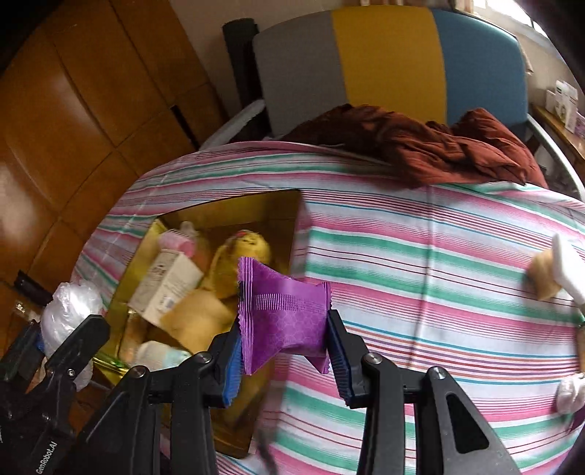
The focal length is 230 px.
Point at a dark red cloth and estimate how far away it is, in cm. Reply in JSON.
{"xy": [411, 145], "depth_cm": 25.1}
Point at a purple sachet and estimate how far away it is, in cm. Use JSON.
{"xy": [281, 312], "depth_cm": 9.9}
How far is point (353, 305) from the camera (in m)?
0.21
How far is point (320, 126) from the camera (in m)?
0.51
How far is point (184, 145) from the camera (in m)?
1.06
